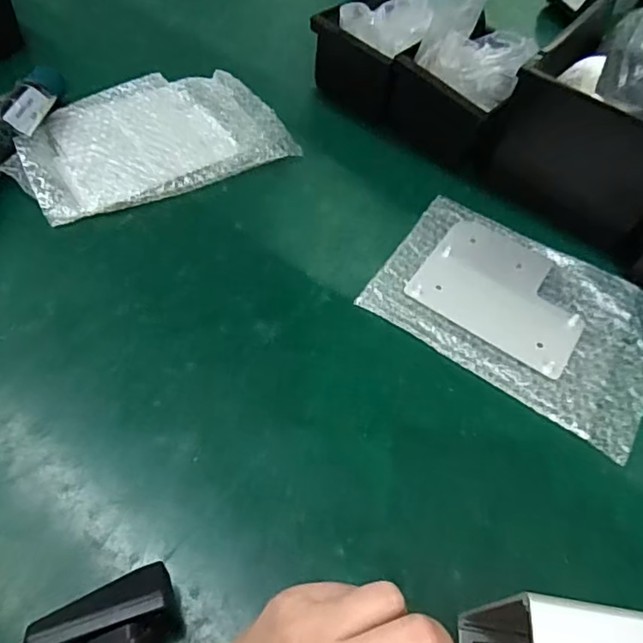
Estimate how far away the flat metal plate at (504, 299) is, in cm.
45.4
